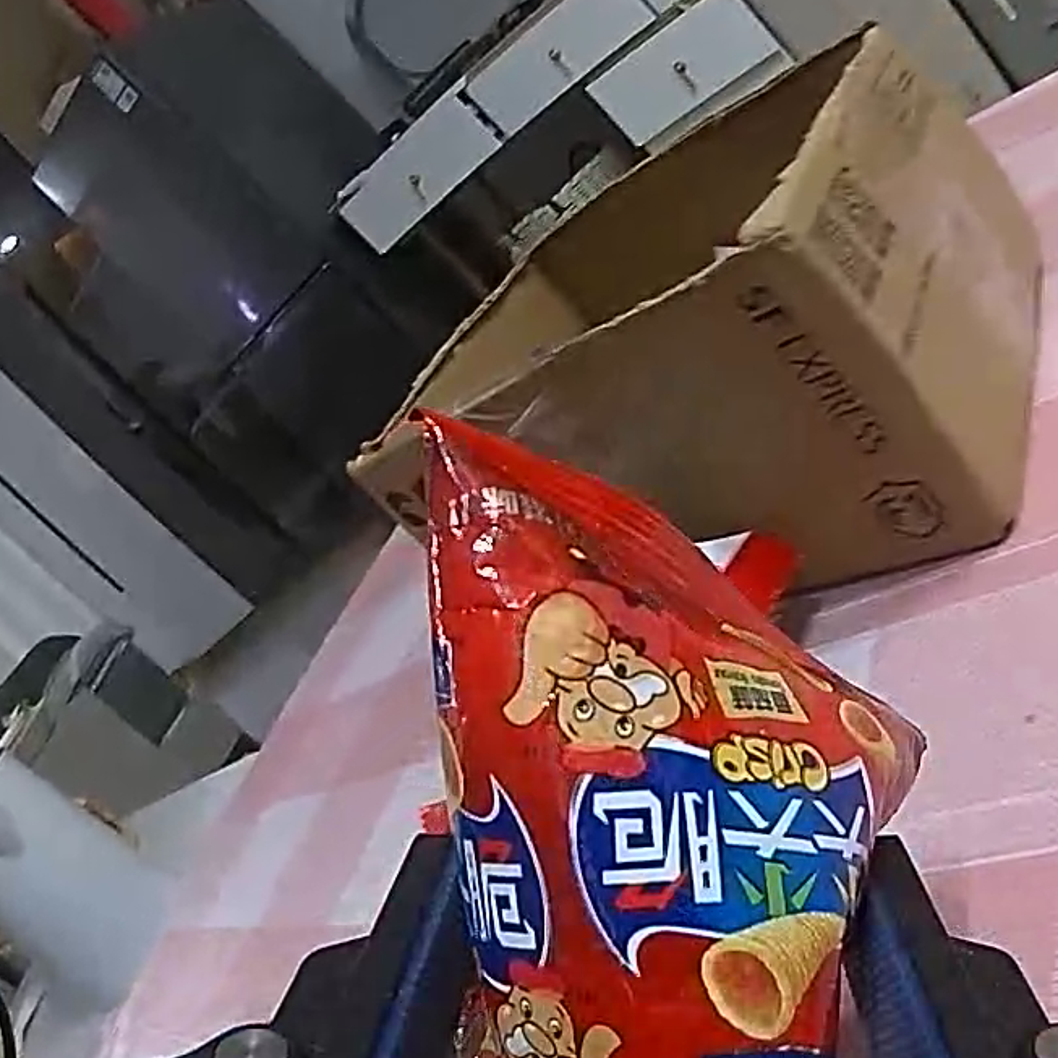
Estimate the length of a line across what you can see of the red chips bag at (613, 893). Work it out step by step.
Actual span ≈ 4.4 cm
Edges: (464, 900), (857, 884)
Span in pixels = √((857 − 464)² + (900 − 884)²) = 393 px
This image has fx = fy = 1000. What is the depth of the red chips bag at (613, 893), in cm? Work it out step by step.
Distance = focal length × actual span ÷ span in pixels = 1000 × 4.4 ÷ 393 = 11.2 cm
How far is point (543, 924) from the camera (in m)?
0.104
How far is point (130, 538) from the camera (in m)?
3.404
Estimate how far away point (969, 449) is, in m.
0.250
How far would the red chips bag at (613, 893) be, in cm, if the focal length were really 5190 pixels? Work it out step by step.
Distance = focal length × actual span ÷ span in pixels = 5190 × 4.4 ÷ 393 = 58.1 cm
